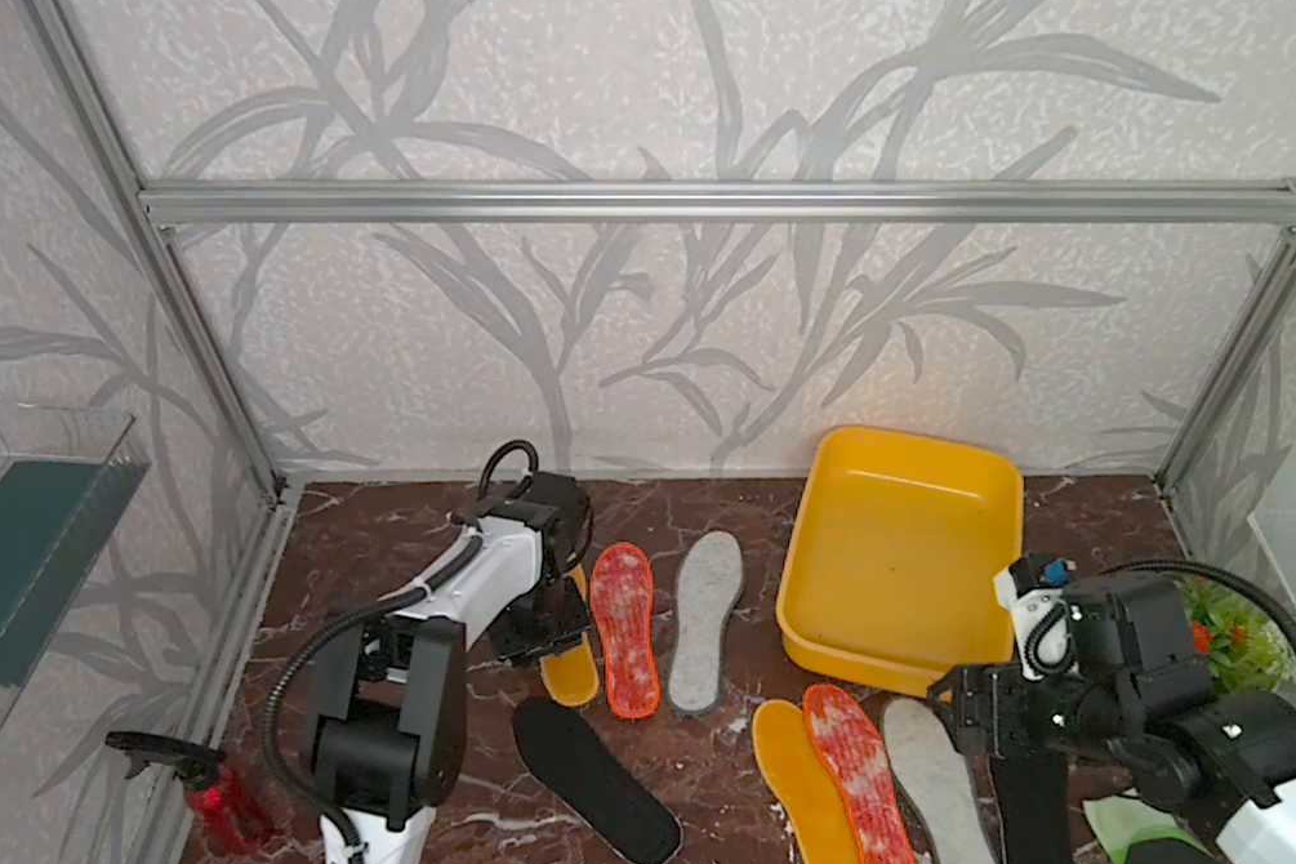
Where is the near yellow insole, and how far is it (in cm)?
(783, 744), 98.4 cm
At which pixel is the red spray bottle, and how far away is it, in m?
(232, 827), 0.904 m
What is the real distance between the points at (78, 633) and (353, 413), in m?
0.41
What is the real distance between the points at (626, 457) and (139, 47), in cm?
65.8
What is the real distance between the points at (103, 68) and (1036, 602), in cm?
93.6
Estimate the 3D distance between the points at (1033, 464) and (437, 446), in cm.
78.2
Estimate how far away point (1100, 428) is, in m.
1.22
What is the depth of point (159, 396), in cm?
103.6
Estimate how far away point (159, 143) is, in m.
0.93
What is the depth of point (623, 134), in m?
0.93
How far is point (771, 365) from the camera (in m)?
1.14
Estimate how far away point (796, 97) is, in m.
0.91
